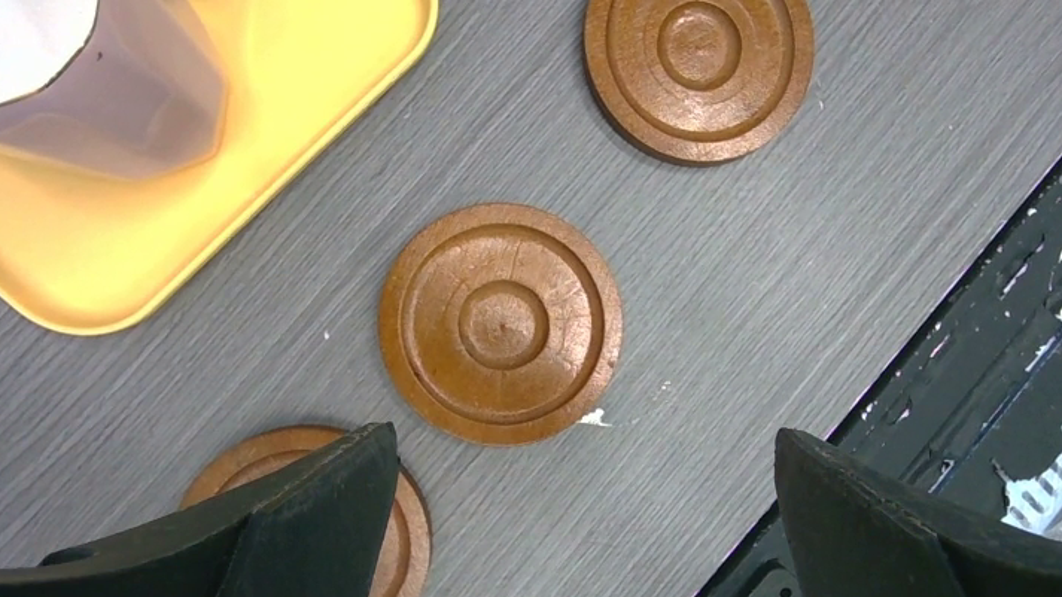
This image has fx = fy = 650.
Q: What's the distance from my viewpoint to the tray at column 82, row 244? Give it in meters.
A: The tray at column 82, row 244 sits about 0.268 meters away.
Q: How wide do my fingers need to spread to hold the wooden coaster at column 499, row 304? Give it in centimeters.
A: Best guess: 10.8 centimeters.
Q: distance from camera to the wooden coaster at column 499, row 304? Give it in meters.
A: 0.294 meters from the camera.
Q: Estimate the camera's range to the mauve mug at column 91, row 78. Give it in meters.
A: Depth: 0.176 meters.
